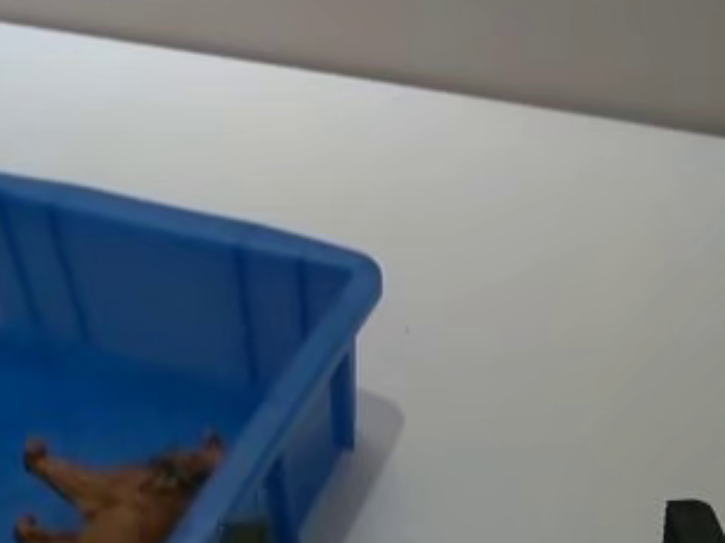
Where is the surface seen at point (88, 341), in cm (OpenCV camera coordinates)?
(-10.7, 2.8, 37.5)

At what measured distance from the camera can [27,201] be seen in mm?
343

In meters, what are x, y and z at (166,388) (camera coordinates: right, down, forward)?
(-0.074, 0.045, 0.358)

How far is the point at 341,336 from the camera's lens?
279 millimetres

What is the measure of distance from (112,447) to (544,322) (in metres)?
0.180

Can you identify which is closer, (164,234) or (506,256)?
(164,234)

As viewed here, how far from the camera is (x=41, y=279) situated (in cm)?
36.5

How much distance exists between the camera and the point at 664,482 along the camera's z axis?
321 millimetres

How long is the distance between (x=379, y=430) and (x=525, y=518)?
0.213ft

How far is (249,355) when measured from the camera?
346 mm

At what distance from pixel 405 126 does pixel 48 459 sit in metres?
0.300

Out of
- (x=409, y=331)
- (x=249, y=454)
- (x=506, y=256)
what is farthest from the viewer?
(x=506, y=256)

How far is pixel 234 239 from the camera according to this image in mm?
320

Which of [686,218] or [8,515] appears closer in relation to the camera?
[8,515]

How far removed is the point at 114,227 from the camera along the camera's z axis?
1.102 ft

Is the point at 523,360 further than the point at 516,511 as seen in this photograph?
Yes

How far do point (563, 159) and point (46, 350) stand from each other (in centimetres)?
27.4

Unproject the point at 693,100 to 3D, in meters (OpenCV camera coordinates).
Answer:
(0.188, -0.097, 0.518)

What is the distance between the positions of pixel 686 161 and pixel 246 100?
0.251m

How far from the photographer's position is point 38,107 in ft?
1.798

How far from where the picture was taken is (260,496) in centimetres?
26.8

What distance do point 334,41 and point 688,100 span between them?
0.708ft

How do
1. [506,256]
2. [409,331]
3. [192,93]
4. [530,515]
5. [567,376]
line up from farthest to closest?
[192,93], [506,256], [409,331], [567,376], [530,515]
